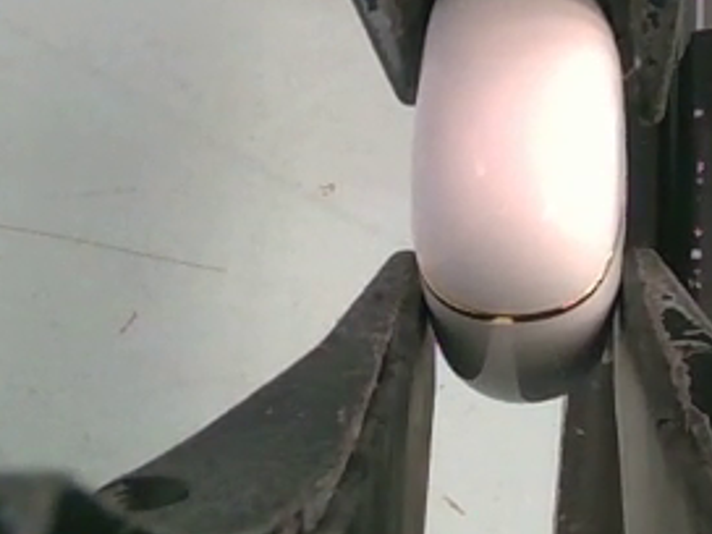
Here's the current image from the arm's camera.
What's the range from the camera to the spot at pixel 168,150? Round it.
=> 0.32 metres
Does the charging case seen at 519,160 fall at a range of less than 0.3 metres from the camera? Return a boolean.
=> true
